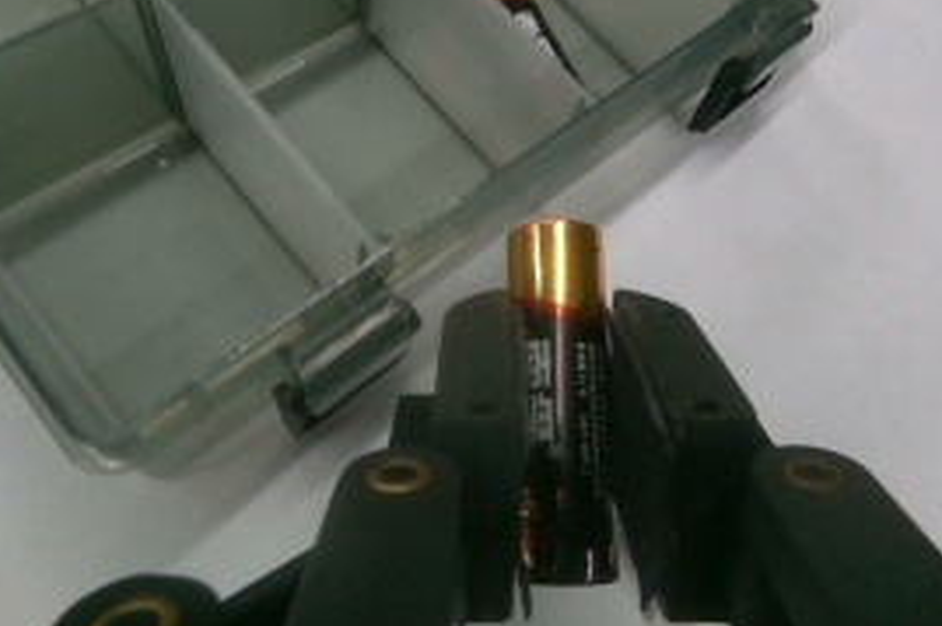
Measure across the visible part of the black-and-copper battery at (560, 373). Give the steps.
True span ≈ 4.4 cm
Edges: (554, 221), (569, 581)
Apparent span = √((569 - 554)² + (581 - 221)²) = 360 px
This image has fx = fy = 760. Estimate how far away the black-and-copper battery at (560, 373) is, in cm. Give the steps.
Depth = focal length × true span / apparent span = 760 × 4.4 / 360 = 9.3 cm
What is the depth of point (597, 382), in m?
0.094
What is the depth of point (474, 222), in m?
0.130
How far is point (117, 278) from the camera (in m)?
0.149
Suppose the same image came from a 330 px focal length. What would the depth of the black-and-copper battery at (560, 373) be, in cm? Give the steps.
Depth = focal length × true span / apparent span = 330 × 4.4 / 360 = 4.0 cm
